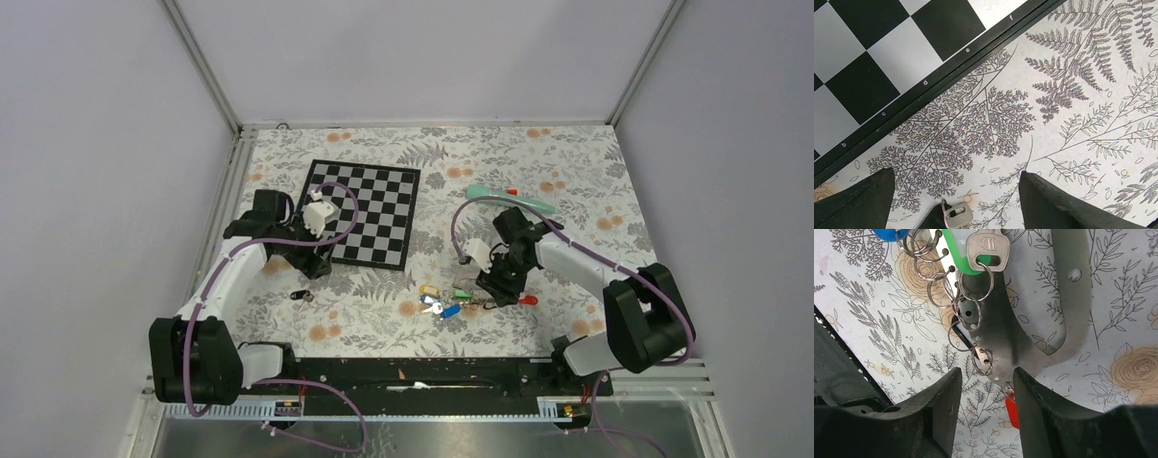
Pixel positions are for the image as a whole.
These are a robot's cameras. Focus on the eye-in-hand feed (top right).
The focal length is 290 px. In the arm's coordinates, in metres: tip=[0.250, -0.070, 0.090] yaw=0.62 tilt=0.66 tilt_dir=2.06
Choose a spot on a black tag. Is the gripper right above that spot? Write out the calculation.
Black tag: at (931, 227)
Spot straight below the gripper: (945, 143)
Offset right in the picture ≈ -0.012 m
Offset up in the picture ≈ -0.072 m
Picture right, in the arm's axes = (cos(yaw), sin(yaw)) = (cos(0.62), sin(0.62)) = (0.814, 0.581)
Picture up, in the arm's axes = (-sin(yaw), cos(yaw)) = (-0.581, 0.814)
Move = offset right × picture right + offset up × picture up = -0.012 × (0.814, 0.581) + (-0.072) × (-0.581, 0.814) = (0.032, -0.066) m
New position = tip + move = (0.250, -0.070) + (0.032, -0.066) = (0.282, -0.136) m
Distance to move = √(0.032² + (-0.066)²) = 0.073 m
Lined up (within 0.02 m)? 0.073 ≥ 0.02, so no
